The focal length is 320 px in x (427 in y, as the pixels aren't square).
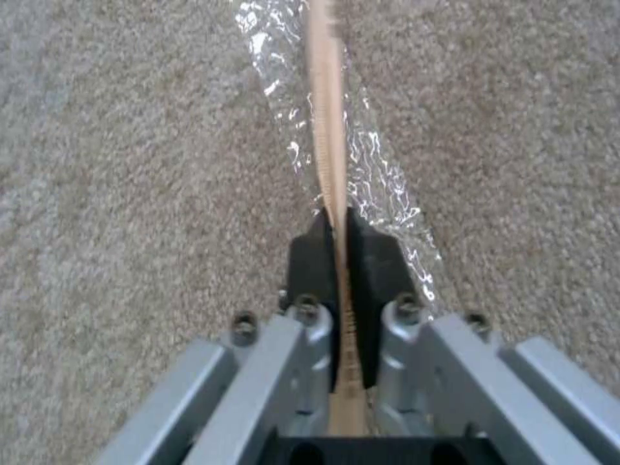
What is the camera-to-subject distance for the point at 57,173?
142 mm

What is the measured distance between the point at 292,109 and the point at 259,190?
0.031 metres

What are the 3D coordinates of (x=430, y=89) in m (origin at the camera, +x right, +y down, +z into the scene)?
(0.051, -0.046, 0.135)

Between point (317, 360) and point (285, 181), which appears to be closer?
point (317, 360)

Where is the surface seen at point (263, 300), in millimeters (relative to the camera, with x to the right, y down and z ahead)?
(-20, 21, 126)

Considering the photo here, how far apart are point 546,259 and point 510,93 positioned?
5.3cm

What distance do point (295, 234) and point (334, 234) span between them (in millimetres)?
17

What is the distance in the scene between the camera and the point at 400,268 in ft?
0.313

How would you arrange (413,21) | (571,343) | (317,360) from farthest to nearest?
(413,21) → (571,343) → (317,360)

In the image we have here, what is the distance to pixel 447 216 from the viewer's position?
0.127 m

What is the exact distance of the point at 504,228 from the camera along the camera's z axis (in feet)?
0.409

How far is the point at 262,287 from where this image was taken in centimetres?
12.7

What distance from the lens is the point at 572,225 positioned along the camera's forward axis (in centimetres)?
12.2

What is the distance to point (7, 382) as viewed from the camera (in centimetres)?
12.8

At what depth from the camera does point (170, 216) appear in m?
0.135

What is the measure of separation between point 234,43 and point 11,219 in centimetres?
11.7

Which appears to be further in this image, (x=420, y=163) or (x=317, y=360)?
(x=420, y=163)

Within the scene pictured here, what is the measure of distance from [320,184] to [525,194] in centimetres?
8.2

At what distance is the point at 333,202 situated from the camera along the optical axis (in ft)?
0.421

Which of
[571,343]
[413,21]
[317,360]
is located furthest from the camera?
[413,21]

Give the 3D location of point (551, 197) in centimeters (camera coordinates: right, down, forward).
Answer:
(9.5, -1.0, 12.5)

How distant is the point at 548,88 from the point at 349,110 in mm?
83
